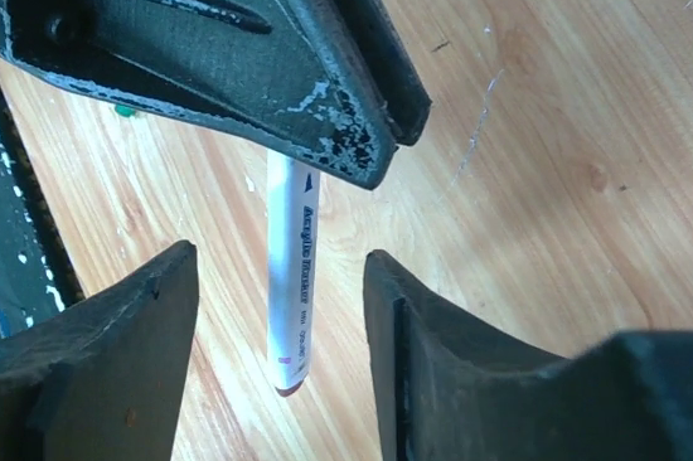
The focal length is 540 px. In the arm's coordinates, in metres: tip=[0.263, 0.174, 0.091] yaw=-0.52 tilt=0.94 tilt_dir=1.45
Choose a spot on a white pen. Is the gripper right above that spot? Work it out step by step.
White pen: pixel (292, 182)
Spot straight below the gripper: (380, 229)
Offset right in the picture: about 0.014 m, ignoring height (the point only appears left of the landing spot because of the viewpoint)
Offset up in the picture: about 0.022 m
Picture right, in the arm's axes = (cos(yaw), sin(yaw)) = (cos(-0.52), sin(-0.52)) = (0.868, -0.497)
Picture up, in the arm's axes = (-sin(yaw), cos(yaw)) = (0.497, 0.868)
Move = offset right * picture right + offset up * picture up = 0.014 * (0.868, -0.497) + 0.022 * (0.497, 0.868) = (0.023, 0.012) m
New position = tip + move = (0.263, 0.174) + (0.023, 0.012) = (0.286, 0.186) m
Length of the move = sqrt(0.023^2 + 0.012^2) = 0.026 m
Lined up (within 0.02 m)? 0.026 >= 0.02, so no
